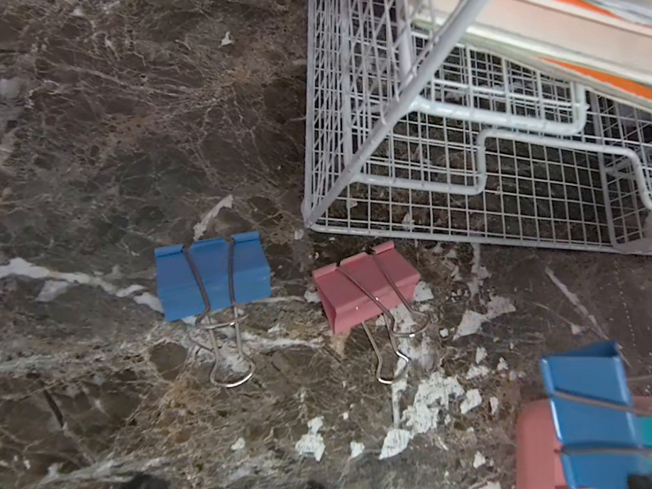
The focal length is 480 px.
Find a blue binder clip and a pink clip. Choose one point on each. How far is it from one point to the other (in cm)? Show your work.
Blue binder clip: pixel (209, 274), depth: about 22.3 cm
Pink clip: pixel (347, 304), depth: about 24.0 cm
Offset in the image plane: about 6.4 cm
Depth offset = 24.0 - 22.3 = 1.7 cm
Total distance = sqrt(offset in the image plane^2 + depth offset^2) = sqrt(6.4^2 + 1.7^2) = 6.6 cm
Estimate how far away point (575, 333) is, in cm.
31.1
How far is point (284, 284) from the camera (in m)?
0.26
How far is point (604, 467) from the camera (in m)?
0.17
